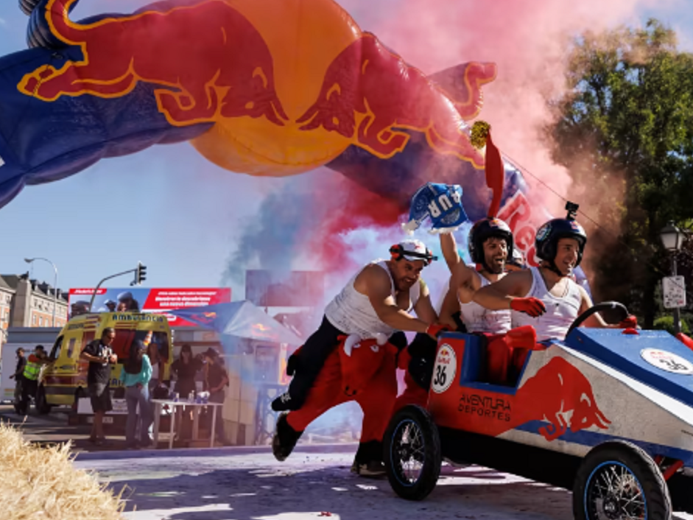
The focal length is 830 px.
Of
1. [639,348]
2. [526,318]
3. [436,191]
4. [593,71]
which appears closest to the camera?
[639,348]

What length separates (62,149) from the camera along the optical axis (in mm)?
9097

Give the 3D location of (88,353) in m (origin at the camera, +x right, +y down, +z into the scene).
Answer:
(-3.35, 1.23, 11.49)

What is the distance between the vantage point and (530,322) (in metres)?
5.38

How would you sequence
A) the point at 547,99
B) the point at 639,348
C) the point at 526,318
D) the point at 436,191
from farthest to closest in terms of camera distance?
the point at 547,99 → the point at 436,191 → the point at 526,318 → the point at 639,348

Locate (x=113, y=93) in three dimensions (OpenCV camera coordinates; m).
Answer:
(-2.41, -1.75, 9.09)

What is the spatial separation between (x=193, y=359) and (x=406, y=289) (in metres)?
7.70

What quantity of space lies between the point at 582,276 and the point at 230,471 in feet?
16.5

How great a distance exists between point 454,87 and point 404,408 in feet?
20.3

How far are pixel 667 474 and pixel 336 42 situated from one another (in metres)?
7.32

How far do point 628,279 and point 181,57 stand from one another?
1917 cm

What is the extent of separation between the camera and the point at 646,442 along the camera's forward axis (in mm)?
3839

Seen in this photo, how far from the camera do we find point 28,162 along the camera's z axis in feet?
29.5

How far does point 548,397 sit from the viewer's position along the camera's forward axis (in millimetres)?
4470

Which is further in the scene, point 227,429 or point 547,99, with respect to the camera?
point 547,99

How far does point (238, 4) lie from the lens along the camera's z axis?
9.67m

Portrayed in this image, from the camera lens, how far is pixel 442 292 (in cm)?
1059

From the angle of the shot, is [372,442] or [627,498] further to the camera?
[372,442]

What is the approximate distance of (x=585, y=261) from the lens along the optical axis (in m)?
15.5

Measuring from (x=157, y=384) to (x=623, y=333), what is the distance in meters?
9.37

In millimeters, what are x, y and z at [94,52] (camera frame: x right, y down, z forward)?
(-2592, -2166, 9058)

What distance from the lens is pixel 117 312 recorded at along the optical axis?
1524cm

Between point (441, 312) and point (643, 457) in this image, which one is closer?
point (643, 457)
